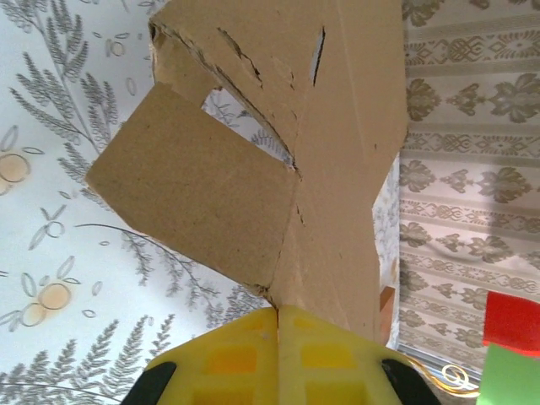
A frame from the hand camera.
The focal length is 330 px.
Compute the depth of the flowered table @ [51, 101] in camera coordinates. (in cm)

13.0 centimetres.

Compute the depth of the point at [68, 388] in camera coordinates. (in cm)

15.5 centimetres.

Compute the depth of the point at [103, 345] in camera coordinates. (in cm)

16.6 centimetres.

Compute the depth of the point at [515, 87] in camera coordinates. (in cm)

44.1 centimetres.

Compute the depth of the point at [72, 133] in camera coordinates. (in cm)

13.8 centimetres.

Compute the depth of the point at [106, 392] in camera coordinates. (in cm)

17.2 centimetres.

